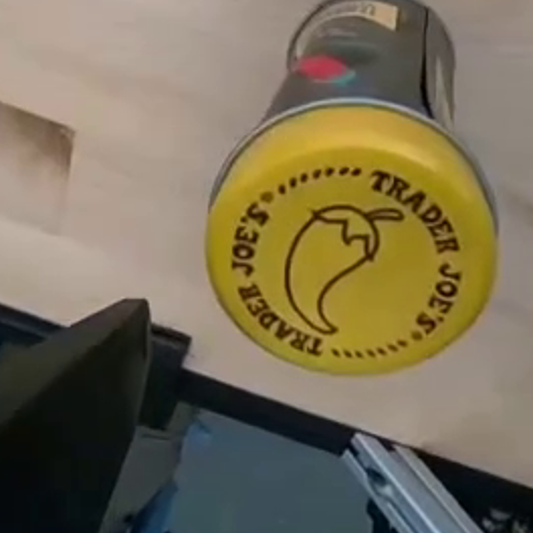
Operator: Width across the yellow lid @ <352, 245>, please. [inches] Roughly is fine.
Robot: Around 2 in
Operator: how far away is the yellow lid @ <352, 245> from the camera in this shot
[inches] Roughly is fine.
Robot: Around 4 in
